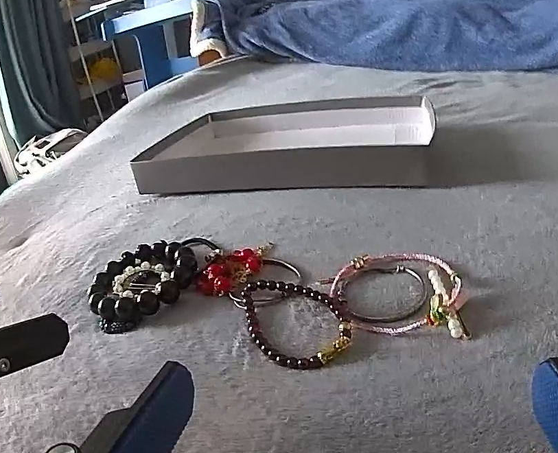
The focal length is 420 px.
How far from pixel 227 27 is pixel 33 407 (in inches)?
45.39

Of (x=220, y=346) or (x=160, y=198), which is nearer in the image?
(x=220, y=346)

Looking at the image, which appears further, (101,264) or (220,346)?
(101,264)

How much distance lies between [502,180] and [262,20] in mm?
1003

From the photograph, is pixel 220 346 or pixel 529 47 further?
pixel 529 47

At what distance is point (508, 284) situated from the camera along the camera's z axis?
0.695 ft

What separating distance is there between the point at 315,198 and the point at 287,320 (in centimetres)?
14.7

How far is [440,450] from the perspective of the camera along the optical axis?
5.32 inches

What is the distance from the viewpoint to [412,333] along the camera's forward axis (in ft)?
0.65

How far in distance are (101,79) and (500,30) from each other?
2.07 m

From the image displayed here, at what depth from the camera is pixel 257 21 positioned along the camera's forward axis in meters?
1.13

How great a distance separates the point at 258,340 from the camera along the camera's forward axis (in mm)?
212

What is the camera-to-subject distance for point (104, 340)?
0.24m

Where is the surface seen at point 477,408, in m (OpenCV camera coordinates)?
(0.079, 0.075, 0.147)

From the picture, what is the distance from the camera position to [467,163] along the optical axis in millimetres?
371

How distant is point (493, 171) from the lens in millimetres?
347

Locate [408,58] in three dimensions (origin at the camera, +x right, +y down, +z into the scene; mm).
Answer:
(306, -424, 961)
